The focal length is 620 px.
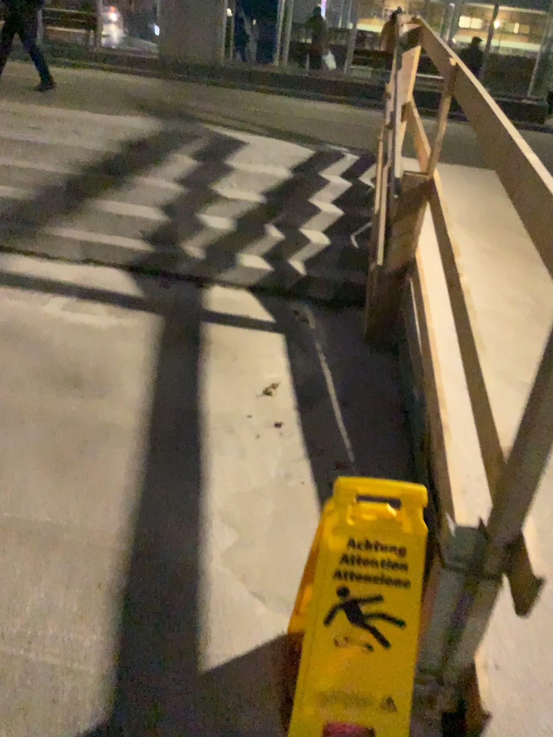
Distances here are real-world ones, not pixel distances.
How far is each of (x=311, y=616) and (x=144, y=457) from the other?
124 cm

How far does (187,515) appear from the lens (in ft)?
6.98

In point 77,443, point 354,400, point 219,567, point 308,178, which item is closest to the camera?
point 219,567

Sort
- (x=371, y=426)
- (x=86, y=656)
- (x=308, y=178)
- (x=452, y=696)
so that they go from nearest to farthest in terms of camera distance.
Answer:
(x=452, y=696)
(x=86, y=656)
(x=371, y=426)
(x=308, y=178)

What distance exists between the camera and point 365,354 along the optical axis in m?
3.56

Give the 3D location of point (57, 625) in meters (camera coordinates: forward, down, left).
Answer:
(1.64, 0.70, 0.58)

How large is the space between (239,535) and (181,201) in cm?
333

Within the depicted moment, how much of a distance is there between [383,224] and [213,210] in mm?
1419

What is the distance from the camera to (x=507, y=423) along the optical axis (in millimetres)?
2463

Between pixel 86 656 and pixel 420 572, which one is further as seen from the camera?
pixel 420 572

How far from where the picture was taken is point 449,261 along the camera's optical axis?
2.30 meters

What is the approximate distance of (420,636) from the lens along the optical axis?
4.87ft

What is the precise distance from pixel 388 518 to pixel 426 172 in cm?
236

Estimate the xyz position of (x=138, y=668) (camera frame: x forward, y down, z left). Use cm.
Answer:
(155, 77, 34)

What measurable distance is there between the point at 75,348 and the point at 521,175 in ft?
7.75

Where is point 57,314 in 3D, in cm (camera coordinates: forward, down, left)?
(362, -27, 127)

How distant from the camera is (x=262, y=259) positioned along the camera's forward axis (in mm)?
4480

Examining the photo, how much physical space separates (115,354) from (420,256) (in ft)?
5.51

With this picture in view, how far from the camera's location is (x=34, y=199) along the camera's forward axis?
4930 millimetres

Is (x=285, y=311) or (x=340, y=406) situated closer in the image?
(x=340, y=406)

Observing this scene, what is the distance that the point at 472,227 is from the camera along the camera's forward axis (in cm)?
429

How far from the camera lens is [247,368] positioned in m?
3.27

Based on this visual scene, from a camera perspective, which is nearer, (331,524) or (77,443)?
(331,524)
